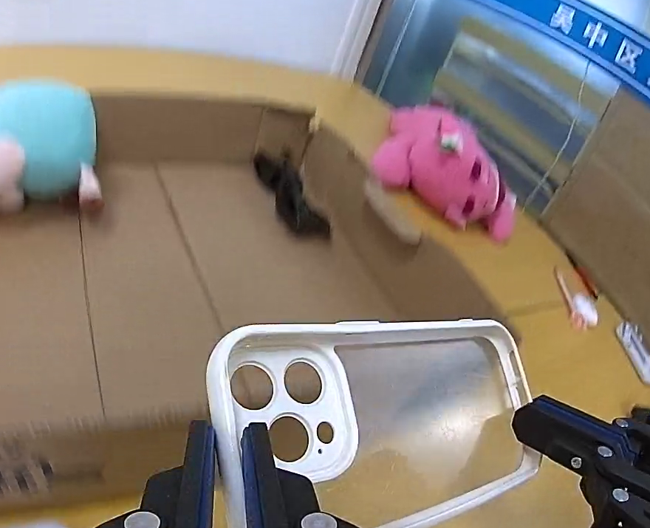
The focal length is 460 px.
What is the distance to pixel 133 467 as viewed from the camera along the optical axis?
16.8 cm

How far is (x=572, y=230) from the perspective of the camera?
30.74 inches

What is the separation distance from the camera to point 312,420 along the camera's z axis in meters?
0.144

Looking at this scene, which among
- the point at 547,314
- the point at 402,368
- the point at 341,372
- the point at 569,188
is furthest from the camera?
the point at 569,188

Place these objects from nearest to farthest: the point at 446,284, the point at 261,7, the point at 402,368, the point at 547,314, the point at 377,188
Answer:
1. the point at 402,368
2. the point at 446,284
3. the point at 377,188
4. the point at 547,314
5. the point at 261,7

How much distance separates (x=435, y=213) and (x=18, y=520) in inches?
23.11

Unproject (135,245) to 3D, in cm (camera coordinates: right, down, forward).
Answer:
(-14.8, -1.7, 33.5)

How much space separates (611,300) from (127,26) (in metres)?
1.056

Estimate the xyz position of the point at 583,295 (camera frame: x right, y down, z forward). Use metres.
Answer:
(0.395, 0.035, 0.606)

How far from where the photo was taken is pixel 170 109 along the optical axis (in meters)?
0.416

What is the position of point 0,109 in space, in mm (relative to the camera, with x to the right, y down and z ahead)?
(-227, -123, 255)

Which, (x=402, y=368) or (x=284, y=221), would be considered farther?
(x=284, y=221)

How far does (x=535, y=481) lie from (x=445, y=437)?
0.728ft

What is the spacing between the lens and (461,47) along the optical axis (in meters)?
0.938

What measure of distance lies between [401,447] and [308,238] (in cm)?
28.9

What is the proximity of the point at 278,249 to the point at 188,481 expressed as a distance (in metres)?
0.316

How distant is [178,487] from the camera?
0.088 meters

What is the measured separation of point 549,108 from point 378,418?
2.793 feet

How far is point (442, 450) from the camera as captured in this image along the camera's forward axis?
0.562ft

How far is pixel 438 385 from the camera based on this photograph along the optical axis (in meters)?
0.183

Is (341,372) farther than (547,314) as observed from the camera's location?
No

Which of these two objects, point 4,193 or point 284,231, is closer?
point 4,193

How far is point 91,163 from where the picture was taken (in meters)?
0.320
